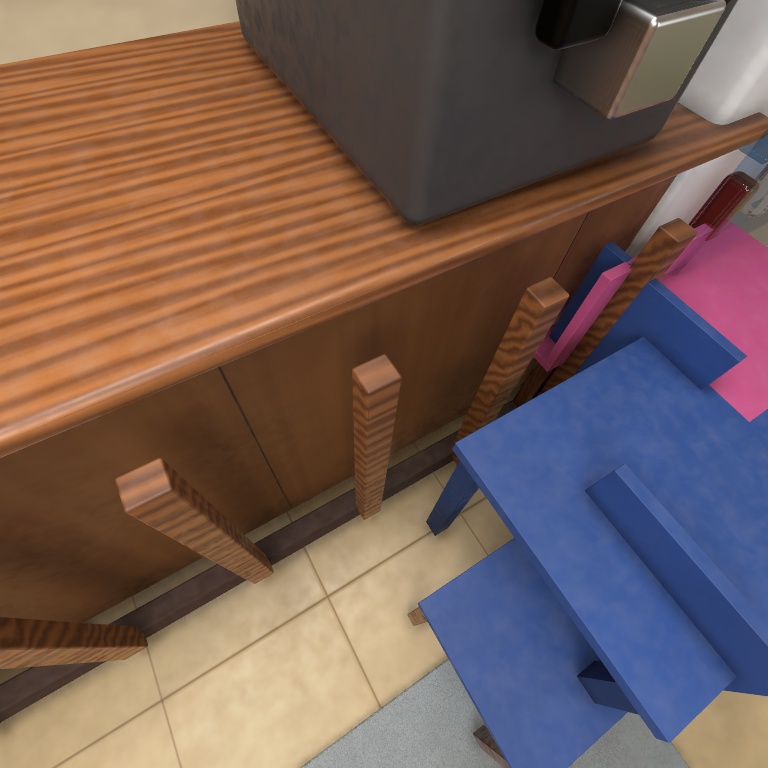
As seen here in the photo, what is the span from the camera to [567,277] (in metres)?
1.269

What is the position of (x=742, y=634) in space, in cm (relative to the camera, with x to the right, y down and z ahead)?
(59.7, 41.7, 72.9)

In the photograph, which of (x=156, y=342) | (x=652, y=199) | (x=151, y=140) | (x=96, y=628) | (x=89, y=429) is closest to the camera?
(x=156, y=342)

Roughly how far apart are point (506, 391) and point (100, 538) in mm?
1063

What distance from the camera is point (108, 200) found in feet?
2.556

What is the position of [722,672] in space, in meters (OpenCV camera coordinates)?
(0.607, 0.517, 0.784)

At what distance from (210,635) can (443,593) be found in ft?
2.679

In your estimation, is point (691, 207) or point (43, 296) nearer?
point (43, 296)

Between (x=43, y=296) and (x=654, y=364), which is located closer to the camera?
(x=43, y=296)

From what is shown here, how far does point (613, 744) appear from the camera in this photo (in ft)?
4.223

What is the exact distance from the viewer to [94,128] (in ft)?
2.908

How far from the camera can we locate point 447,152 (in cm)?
66.1

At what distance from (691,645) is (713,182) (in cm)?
119.4

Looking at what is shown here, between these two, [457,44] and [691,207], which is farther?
[691,207]

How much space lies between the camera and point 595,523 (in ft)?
2.982

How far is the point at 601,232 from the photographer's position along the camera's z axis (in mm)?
1156

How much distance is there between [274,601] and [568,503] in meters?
1.027

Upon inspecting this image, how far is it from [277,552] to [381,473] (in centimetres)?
51.8

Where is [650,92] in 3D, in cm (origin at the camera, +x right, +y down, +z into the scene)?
(37.0, -40.5, 60.8)

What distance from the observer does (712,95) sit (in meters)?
0.990

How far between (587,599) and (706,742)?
1.002 m

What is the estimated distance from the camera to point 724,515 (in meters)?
0.931

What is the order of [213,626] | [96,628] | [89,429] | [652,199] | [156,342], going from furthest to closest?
[213,626]
[652,199]
[96,628]
[89,429]
[156,342]
